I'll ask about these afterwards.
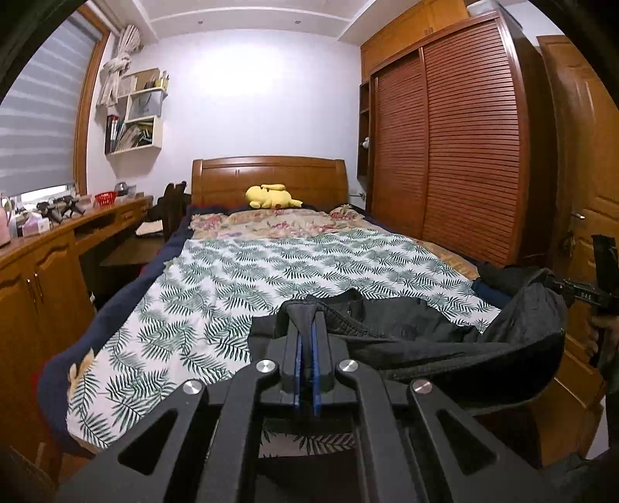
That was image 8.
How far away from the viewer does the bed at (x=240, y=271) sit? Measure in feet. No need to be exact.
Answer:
3ft
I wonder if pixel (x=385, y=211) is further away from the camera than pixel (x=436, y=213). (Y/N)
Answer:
Y
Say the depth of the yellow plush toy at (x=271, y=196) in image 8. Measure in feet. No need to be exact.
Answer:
6ft
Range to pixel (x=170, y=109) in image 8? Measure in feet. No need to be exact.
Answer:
5ft
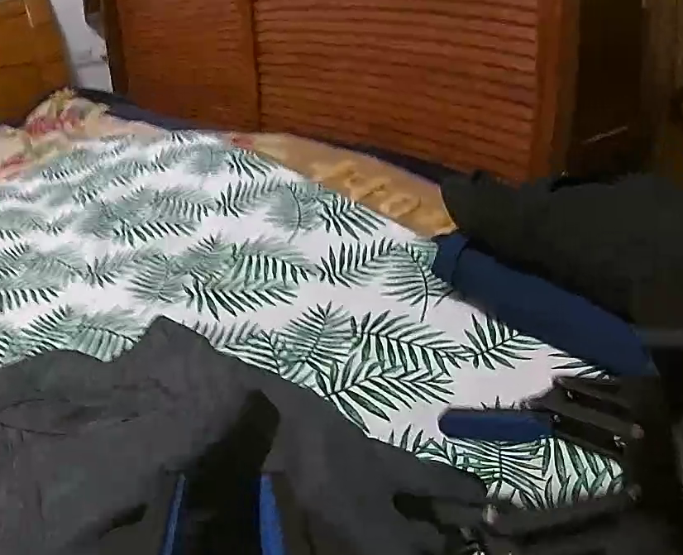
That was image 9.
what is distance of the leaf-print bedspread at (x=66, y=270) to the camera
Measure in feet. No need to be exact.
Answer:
2ft
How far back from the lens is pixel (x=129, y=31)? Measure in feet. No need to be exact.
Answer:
5ft
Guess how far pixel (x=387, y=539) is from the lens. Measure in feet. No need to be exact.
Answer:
1ft
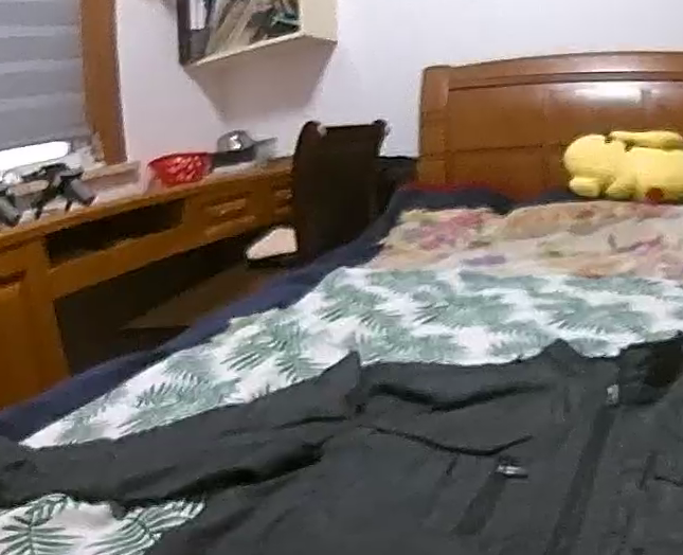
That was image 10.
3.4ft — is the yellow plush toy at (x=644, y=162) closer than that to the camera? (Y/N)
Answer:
N
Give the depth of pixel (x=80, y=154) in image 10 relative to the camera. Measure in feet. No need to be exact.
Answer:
7ft
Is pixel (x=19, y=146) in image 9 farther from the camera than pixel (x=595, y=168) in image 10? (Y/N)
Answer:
N
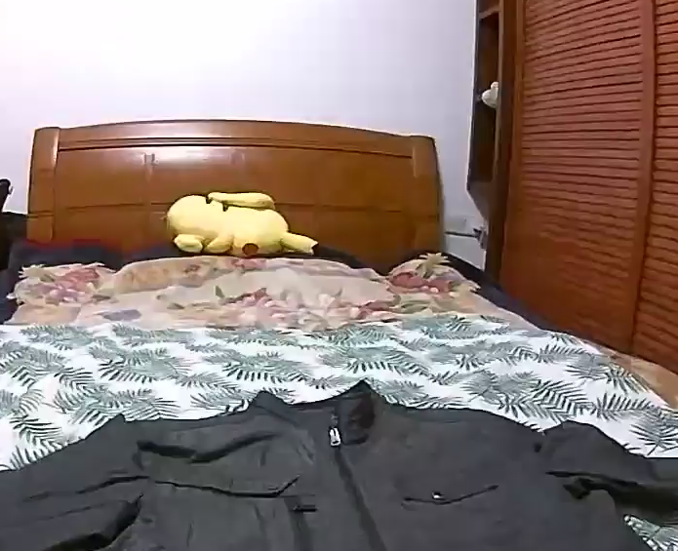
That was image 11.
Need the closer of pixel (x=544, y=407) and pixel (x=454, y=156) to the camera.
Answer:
pixel (x=544, y=407)
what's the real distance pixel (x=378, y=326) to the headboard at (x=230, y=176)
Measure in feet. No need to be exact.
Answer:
3ft
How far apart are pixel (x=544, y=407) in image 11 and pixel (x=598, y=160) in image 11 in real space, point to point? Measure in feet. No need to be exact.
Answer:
3ft
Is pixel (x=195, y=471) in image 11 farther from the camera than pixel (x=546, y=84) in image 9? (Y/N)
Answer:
N
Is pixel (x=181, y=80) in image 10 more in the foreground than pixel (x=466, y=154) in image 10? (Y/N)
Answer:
N
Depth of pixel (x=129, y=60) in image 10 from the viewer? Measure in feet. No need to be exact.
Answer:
7ft
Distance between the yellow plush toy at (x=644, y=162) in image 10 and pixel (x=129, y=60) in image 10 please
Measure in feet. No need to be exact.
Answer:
6ft
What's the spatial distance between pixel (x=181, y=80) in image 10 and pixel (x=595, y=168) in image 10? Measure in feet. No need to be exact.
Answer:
5ft
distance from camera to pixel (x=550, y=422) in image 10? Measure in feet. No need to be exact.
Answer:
2ft
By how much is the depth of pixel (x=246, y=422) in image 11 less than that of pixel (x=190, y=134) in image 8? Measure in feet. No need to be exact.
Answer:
4ft
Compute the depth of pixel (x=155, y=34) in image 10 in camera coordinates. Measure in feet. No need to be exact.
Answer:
7ft
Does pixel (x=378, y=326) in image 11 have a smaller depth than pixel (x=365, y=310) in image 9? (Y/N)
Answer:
N
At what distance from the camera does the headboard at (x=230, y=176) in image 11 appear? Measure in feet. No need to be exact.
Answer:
7ft
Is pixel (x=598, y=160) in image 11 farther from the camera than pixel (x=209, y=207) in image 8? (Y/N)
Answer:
N
